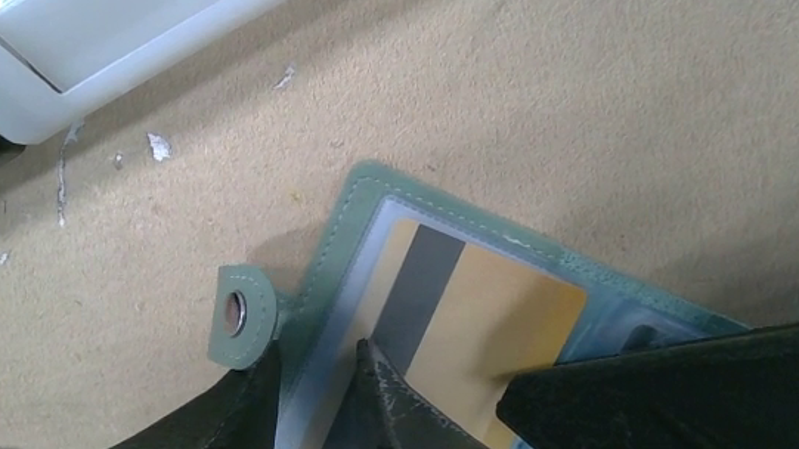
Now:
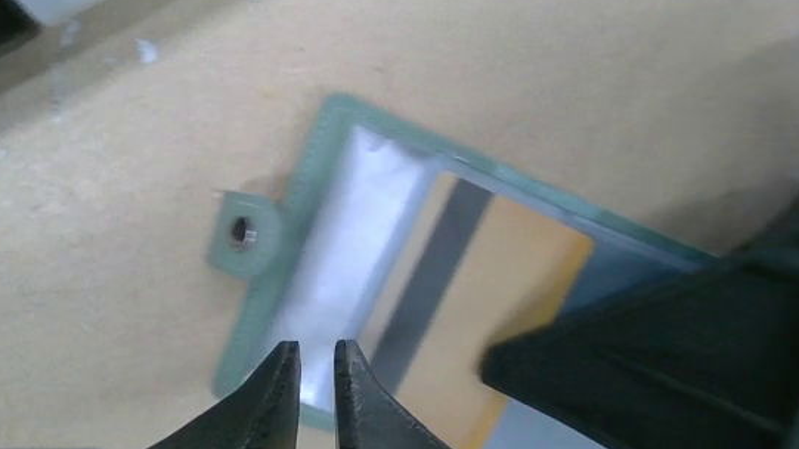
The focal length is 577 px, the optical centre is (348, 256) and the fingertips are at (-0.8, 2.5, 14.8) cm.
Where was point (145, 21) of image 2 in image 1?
[160, 112]
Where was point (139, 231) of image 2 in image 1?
[149, 344]
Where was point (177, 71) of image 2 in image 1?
[194, 170]
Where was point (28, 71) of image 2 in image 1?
[31, 170]
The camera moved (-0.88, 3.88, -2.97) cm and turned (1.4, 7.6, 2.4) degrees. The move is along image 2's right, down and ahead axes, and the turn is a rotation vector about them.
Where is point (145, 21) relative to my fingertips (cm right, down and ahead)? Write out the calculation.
In image 1: (160, 112)
Lens distortion: small
With the camera's turn undone = (160, 112) rotated by (-1.4, -7.6, -2.4) degrees = (66, 129)
Disparity in y = 129 - 21 = 108 px
Pixels from centre = 129 - 256 = -127 px
Depth = (focal length * move down - pixels from centre * move ahead) / disparity = (577 * 3.88 - (-127) * (-2.97)) / 108 = (2238.76 - 377.19) / 108 = 1861.57 / 108 = 17.2 cm
Right of the camera = (x - centre x) * depth / focal length = (145 - 348) * 17.2 / 577 = -6.1 cm
Down from the camera = (y - centre y) * depth / focal length = (21 - 256) * 17.2 / 577 = -7.0 cm
Offset = (right, down, depth) - fingertips = (-6.1, -7.0, 17.2) - (-0.8, 2.5, 14.8) = (-5.3, -9.5, 2.4) cm
Is that point where the fingertips would close? no
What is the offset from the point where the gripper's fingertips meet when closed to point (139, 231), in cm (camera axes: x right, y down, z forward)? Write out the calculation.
In image 1: (149, 344)
Lens distortion: small
With the camera's turn undone = (149, 344) rotated by (-1.4, -7.6, -2.4) degrees = (62, 374)
Disparity in y = 374 - 231 = 143 px
Pixels from centre = 374 - 256 = 118 px
Depth = (focal length * move down - pixels from centre * move ahead) / disparity = (577 * 3.88 - 118 * (-2.97)) / 143 = (2238.76 - (-350.46)) / 143 = 2589.22 / 143 = 18.1 cm
Right of the camera = (x - centre x) * depth / focal length = (139 - 348) * 18.1 / 577 = -6.6 cm
Down from the camera = (y - centre y) * depth / focal length = (231 - 256) * 18.1 / 577 = -0.8 cm
Offset = (right, down, depth) - fingertips = (-6.6, -0.8, 18.1) - (-0.8, 2.5, 14.8) = (-5.8, -3.3, 3.3) cm
Is that point where the fingertips would close? no
